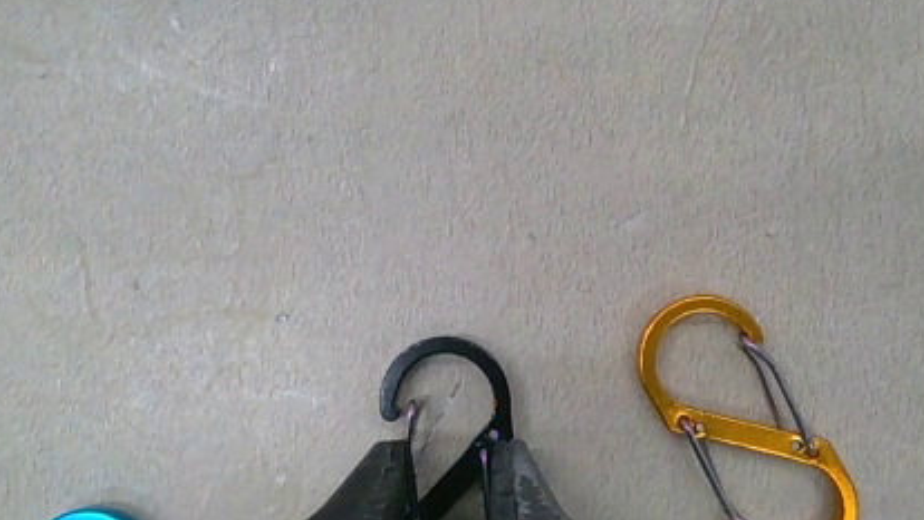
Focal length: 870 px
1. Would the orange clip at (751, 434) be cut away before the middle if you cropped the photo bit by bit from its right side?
Yes
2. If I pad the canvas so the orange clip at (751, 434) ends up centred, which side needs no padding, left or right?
Left
